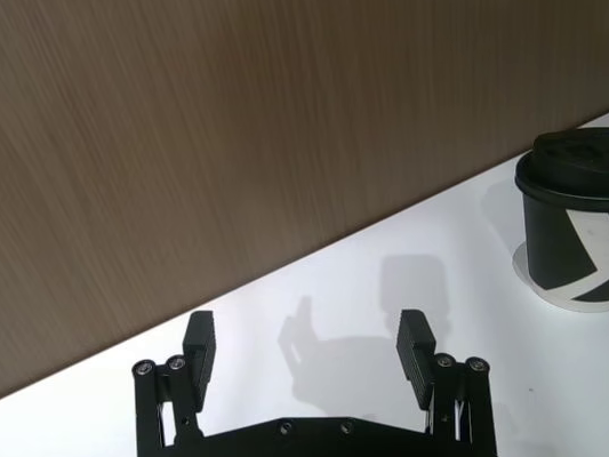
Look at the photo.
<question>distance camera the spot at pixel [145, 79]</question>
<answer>Close to 312 millimetres.</answer>
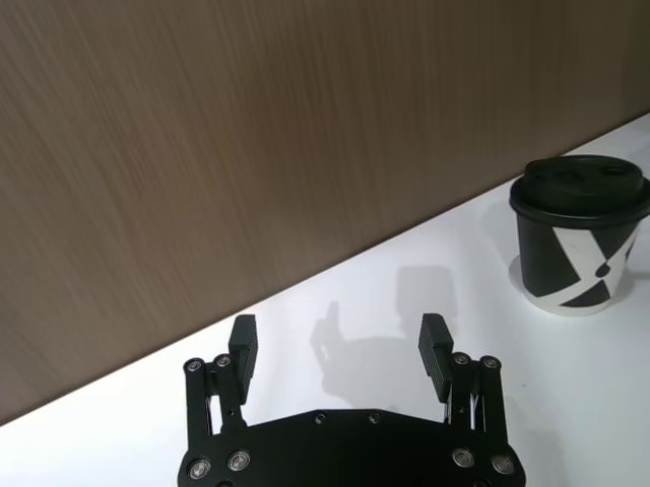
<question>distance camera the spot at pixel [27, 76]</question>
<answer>Close to 261 millimetres.</answer>
